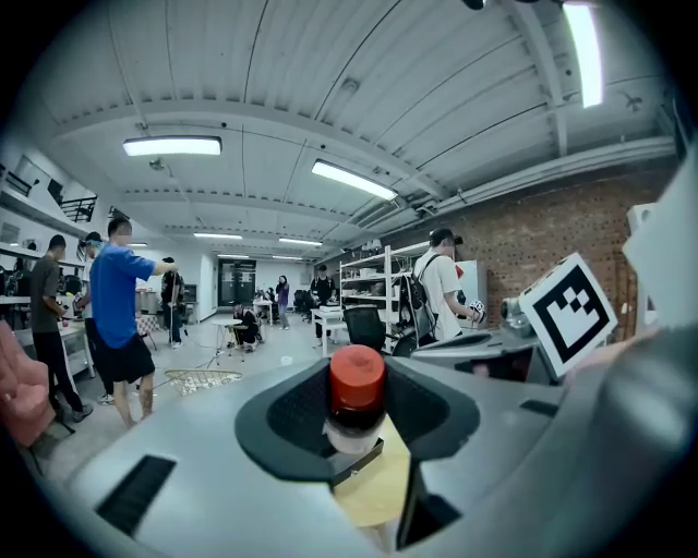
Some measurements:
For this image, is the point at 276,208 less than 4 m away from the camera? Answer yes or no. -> Yes.
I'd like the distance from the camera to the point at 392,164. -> 1.8 m.
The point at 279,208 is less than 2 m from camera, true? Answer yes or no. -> No.
